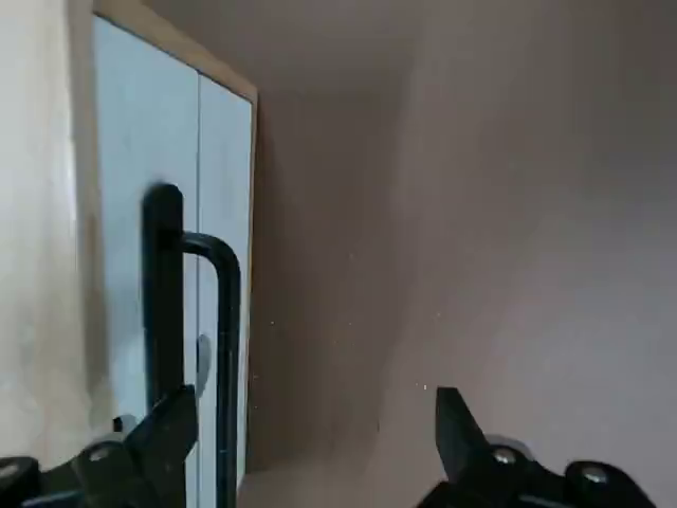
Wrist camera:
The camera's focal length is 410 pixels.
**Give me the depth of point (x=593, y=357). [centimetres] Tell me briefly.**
Point (x=593, y=357) sits 32.0 cm from the camera.

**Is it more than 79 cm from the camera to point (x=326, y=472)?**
Nope

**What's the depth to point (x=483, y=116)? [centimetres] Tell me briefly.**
From the viewpoint of this photo, point (x=483, y=116) is 28.7 cm away.

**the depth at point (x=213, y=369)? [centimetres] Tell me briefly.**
The distance from the camera to point (x=213, y=369) is 21.9 cm.

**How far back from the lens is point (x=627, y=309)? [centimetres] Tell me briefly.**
The camera is separated from point (x=627, y=309) by 30.9 cm.

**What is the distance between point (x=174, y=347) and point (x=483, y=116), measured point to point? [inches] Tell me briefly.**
Going straight from point (x=174, y=347) to point (x=483, y=116) covers 9.8 in.

